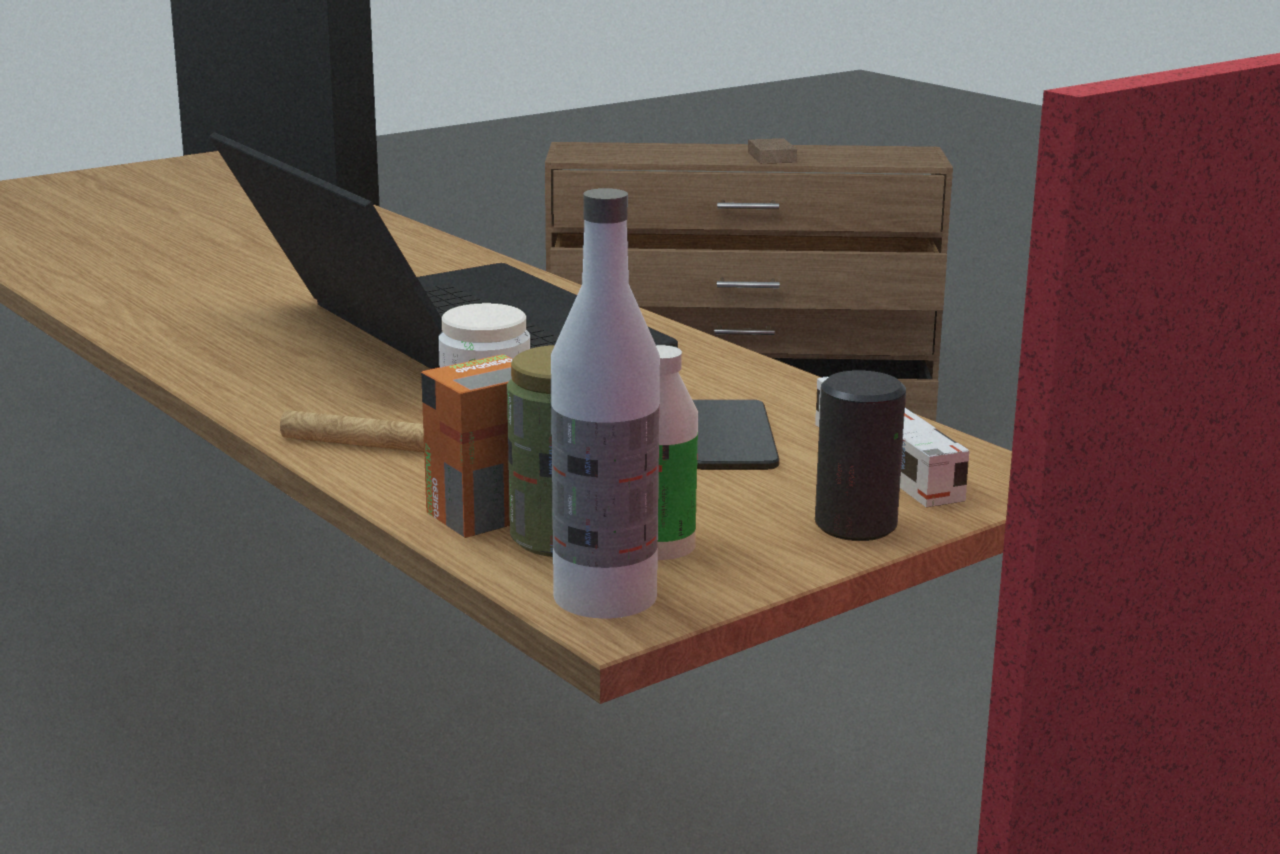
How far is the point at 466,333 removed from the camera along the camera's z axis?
161.7 cm

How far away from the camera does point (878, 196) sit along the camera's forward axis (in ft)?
10.59

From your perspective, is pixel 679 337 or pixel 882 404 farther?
pixel 679 337

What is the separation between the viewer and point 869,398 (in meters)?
1.37

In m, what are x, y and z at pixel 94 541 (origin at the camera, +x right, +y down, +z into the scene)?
(-0.948, 0.199, 3.128)

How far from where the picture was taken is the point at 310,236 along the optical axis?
1818 mm

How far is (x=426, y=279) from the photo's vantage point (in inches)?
80.69

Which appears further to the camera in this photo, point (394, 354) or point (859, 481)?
point (394, 354)

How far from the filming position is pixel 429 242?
224.6cm

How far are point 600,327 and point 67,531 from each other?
219.1 centimetres

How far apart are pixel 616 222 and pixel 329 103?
2243 mm

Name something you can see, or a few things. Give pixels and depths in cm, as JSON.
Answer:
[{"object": "can", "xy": [859, 455], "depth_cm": 138.6}, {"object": "phone", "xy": [735, 435], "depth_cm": 160.7}]

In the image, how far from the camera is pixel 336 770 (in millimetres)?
2440

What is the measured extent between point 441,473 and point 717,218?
1.89 m

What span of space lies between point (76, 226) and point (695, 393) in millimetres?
990

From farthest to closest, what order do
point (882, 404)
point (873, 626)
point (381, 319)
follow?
point (873, 626), point (381, 319), point (882, 404)

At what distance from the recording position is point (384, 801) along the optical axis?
2.37 meters

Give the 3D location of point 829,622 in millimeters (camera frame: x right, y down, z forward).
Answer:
(301, 311, 2862)
